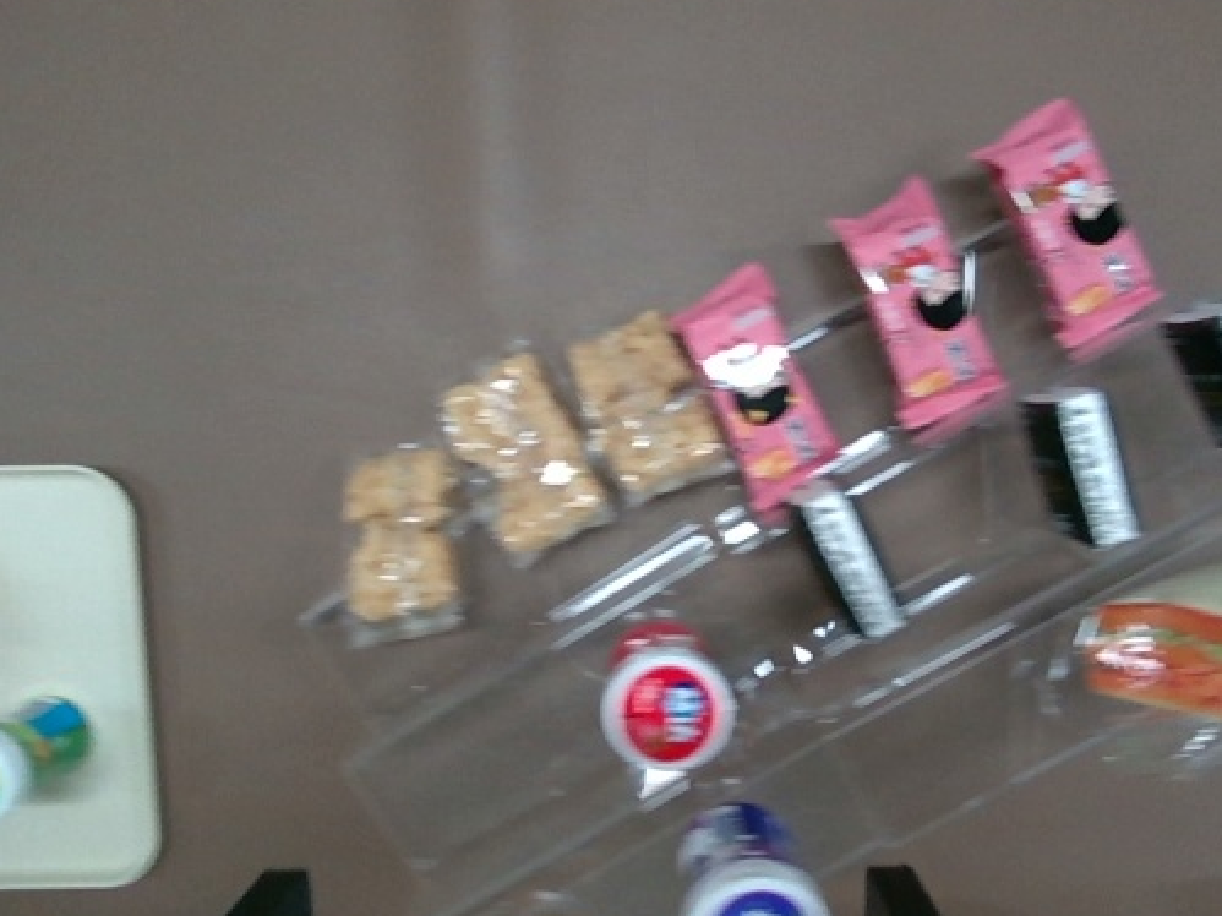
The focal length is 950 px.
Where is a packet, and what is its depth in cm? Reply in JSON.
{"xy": [1046, 165], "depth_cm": 50.2}
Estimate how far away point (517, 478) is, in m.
0.537
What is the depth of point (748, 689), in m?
0.594
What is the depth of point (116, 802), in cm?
59.5
